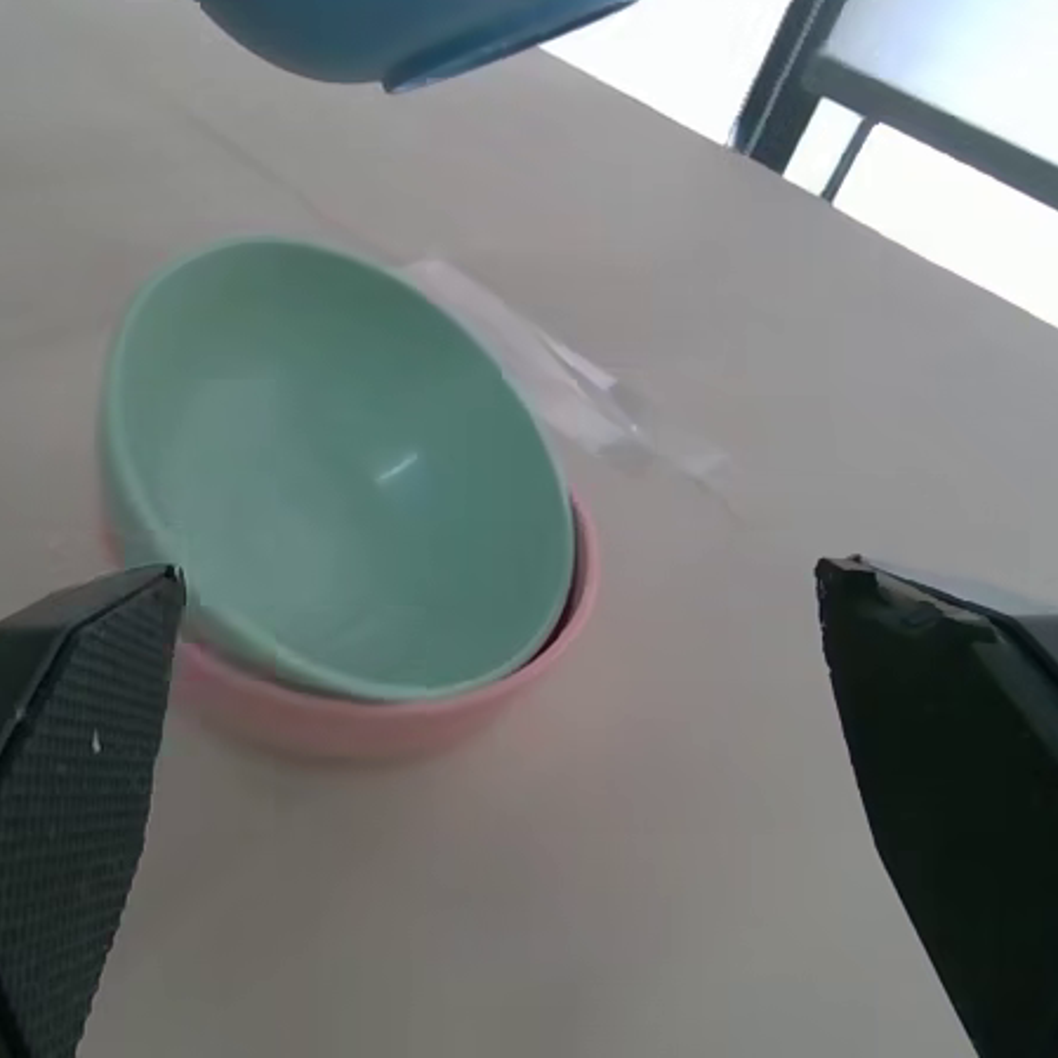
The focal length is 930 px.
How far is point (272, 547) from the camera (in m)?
0.27
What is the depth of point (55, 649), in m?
0.07
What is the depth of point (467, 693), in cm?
22.5
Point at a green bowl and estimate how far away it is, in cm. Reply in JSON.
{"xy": [319, 446], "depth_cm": 28.8}
